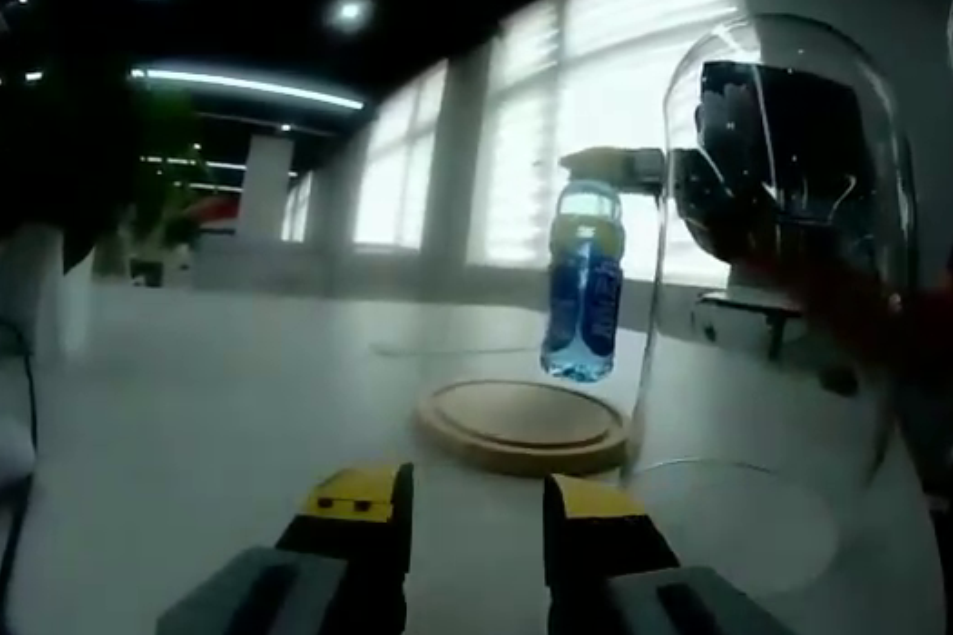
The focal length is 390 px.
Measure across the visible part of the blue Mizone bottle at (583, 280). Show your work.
True size ≈ 17.0 cm
Edge pixels: (576, 379), (592, 180)
Size in pixels = √((592 − 576)² + (379 − 180)²) = 200 px
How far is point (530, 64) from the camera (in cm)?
198.7
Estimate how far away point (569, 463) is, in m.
0.23
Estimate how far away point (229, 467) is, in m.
0.18
